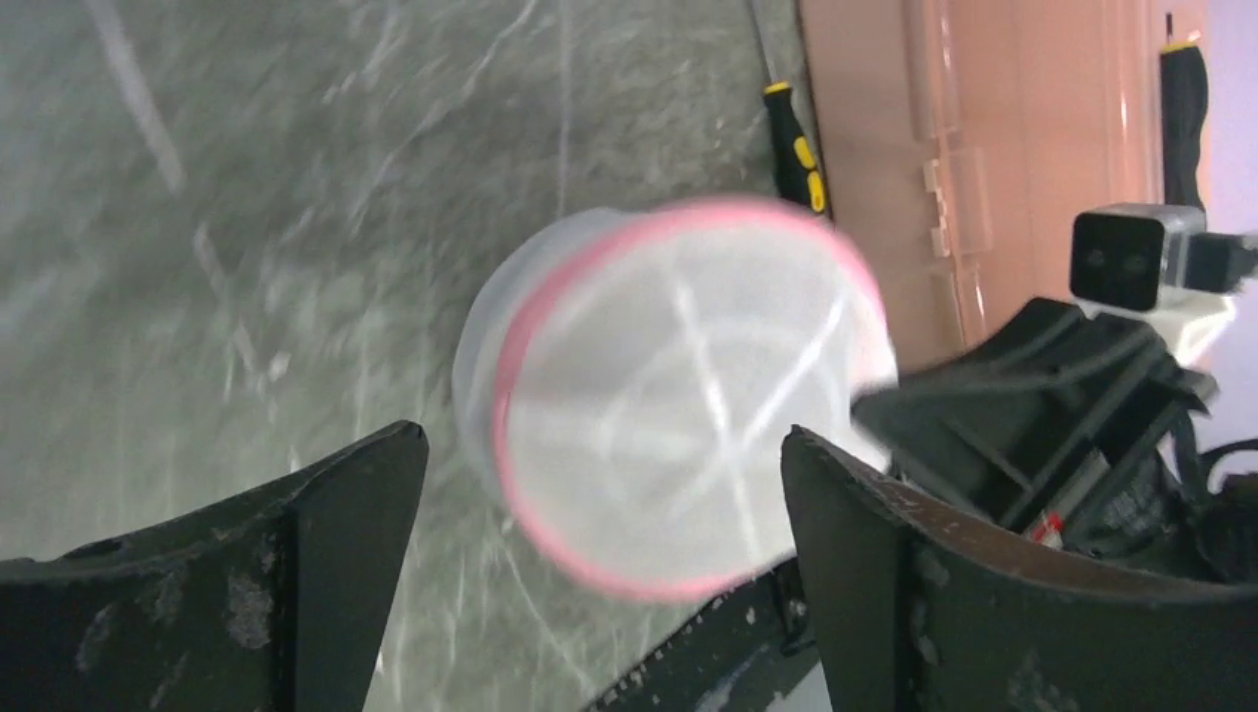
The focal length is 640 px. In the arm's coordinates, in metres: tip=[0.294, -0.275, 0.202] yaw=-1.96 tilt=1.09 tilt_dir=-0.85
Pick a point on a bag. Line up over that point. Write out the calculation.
Bag: pixel (683, 408)
Where the gripper would land: (346, 404)
Error right in the image ≈ 0.057 m
Error up in the image ≈ 0.004 m
Image right, in the arm's axes = (cos(yaw), sin(yaw)) = (cos(-1.96), sin(-1.96)) = (-0.379, -0.925)
Image up, in the arm's axes = (-sin(yaw), cos(yaw)) = (0.925, -0.379)
Move = error right × image right + error up × image up = 0.057 × (-0.379, -0.925) + 0.004 × (0.925, -0.379) = (-0.018, -0.054) m
New position = tip + move = (0.294, -0.275) + (-0.018, -0.054) = (0.276, -0.329) m
Length of the move = √((-0.018)² + (-0.054)²) = 0.057 m
Lined up to begin with (within 0.02 m)? 0.057 ≥ 0.02, so no
